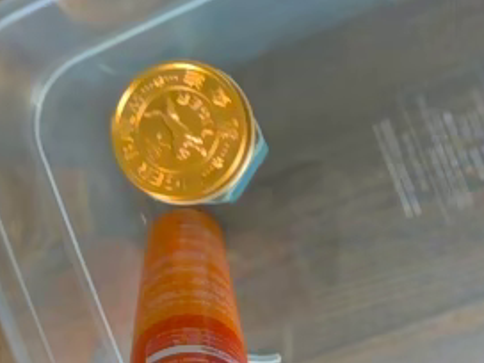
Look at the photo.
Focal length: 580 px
Not the length, the width: how wide is the gold-lidded jar? I need it in m.
Answer:
0.04m.
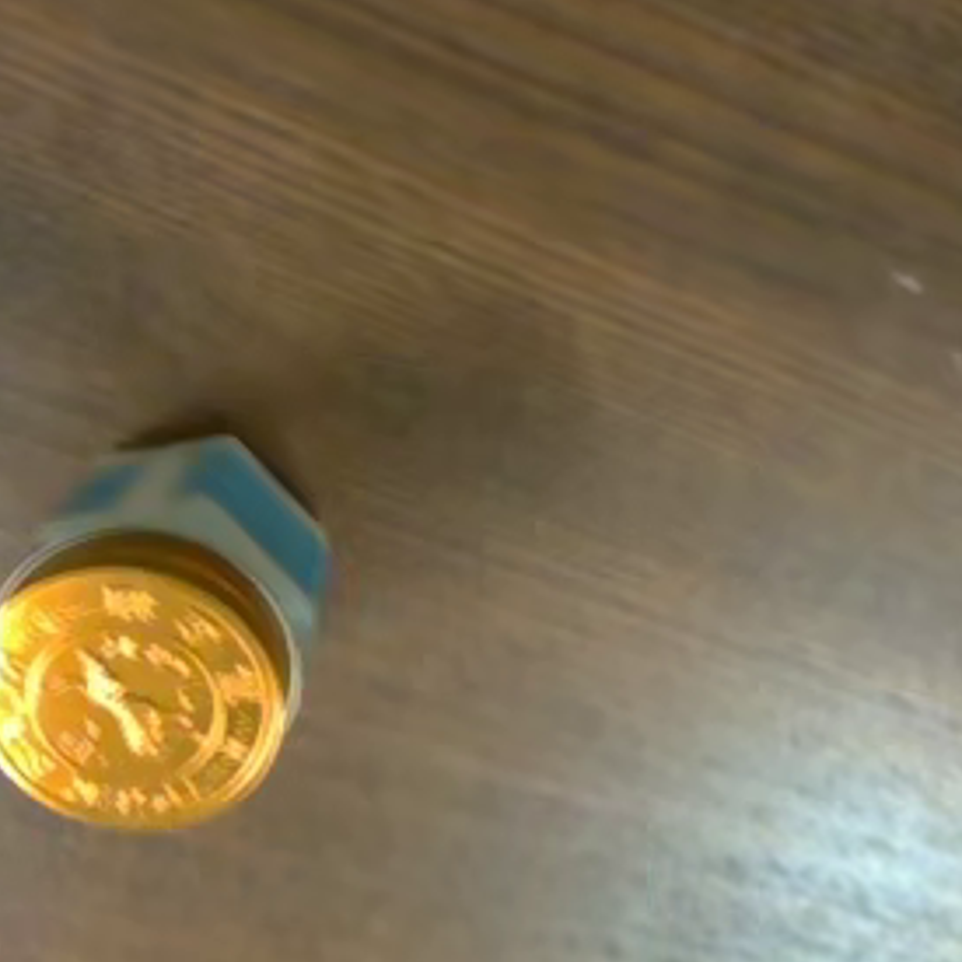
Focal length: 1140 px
Not the length, the width: how wide is the small bottle? I need it in m.
Answer:
0.04m.
